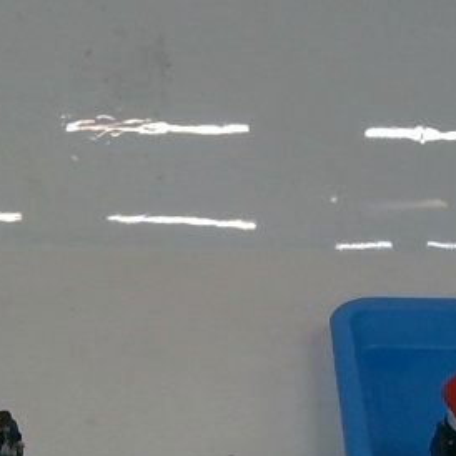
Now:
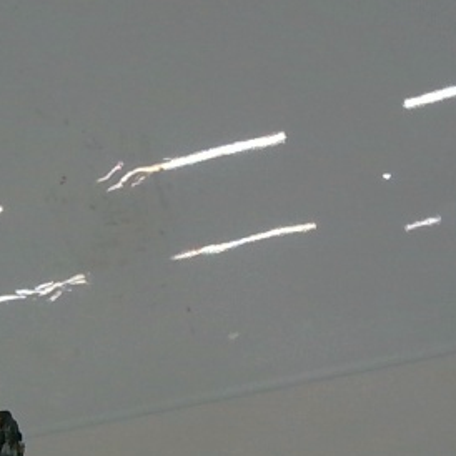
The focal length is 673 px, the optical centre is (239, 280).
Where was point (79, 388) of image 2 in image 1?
[56, 220]
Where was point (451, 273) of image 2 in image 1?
[363, 199]
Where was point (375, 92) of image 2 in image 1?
[342, 50]
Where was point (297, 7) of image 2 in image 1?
out of view
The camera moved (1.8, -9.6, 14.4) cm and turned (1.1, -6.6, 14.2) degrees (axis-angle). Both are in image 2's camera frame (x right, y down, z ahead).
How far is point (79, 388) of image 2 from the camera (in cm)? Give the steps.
In image 1: (56, 220)
Lens distortion: small
With the camera's turn undone = (56, 220) rotated by (-1.1, 6.6, -14.2) degrees = (129, 270)
Parallax in y = 270 - 388 = -118 px
Pixels from centre = 270 - 280 = -10 px
Depth = (focal length * move down - pixels from centre * move ahead) / parallax = (673 * (-9.6) - (-10) * 14.4) / (-118) = (-6460.8 - (-144)) / (-118) = -6316.8 / (-118) = 53.5 cm
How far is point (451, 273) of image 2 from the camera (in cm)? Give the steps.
In image 1: (363, 199)
Lens distortion: small
With the camera's turn undone = (363, 199) rotated by (-1.1, 6.6, -14.2) degrees = (421, 172)
Parallax in y = 172 - 273 = -101 px
Pixels from centre = 172 - 280 = -108 px
Depth = (focal length * move down - pixels from centre * move ahead) / parallax = (673 * (-9.6) - (-108) * 14.4) / (-101) = (-6460.8 - (-1555.2)) / (-101) = -4905.6 / (-101) = 48.6 cm
